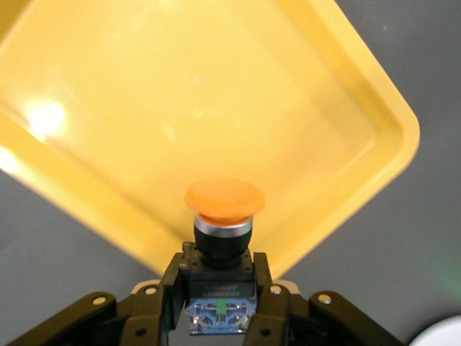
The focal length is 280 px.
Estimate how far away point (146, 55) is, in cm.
22.5
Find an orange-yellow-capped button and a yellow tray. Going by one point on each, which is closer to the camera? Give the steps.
Orange-yellow-capped button: pixel (225, 201), depth ≈ 12.8 cm
Yellow tray: pixel (137, 100), depth ≈ 23.7 cm
Compare the depths: 12.8 < 23.7
Closer to the camera: orange-yellow-capped button
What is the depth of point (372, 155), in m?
0.271
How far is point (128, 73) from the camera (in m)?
0.229
